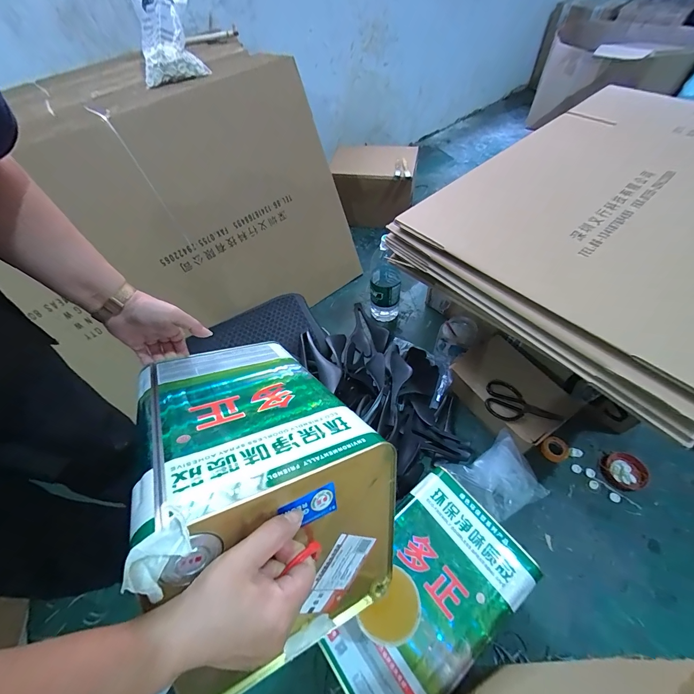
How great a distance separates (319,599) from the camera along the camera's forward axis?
347mm

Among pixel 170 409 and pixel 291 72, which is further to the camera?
pixel 291 72

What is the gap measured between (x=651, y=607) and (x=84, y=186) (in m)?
1.57

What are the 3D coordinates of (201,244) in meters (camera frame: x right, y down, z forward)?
(-0.430, -0.303, 0.953)

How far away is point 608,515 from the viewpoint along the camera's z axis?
755 millimetres

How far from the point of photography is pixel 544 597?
2.246 ft

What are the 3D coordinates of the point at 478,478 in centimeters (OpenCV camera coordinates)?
(31.8, 31.9, 78.0)

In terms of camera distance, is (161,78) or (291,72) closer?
(161,78)

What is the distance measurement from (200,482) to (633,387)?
2.079 feet

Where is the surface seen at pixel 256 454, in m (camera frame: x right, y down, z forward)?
(-0.086, 0.103, 0.307)

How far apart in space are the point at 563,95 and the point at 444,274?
159.2 centimetres

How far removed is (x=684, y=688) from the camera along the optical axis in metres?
0.25

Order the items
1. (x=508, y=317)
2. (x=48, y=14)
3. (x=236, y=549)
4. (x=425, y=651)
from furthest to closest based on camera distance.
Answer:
(x=48, y=14) > (x=508, y=317) > (x=425, y=651) > (x=236, y=549)

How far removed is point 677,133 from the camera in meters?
0.79

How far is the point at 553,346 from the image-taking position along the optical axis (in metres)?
0.59

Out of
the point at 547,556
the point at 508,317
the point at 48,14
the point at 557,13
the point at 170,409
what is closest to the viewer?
the point at 170,409

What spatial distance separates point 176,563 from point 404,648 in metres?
0.45

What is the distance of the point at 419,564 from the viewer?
55.0 centimetres

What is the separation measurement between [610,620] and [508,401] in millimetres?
458

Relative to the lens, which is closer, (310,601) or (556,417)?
(310,601)

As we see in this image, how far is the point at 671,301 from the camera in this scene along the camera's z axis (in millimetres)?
954

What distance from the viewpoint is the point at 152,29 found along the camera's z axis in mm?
816

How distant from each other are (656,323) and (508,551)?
95.8 cm
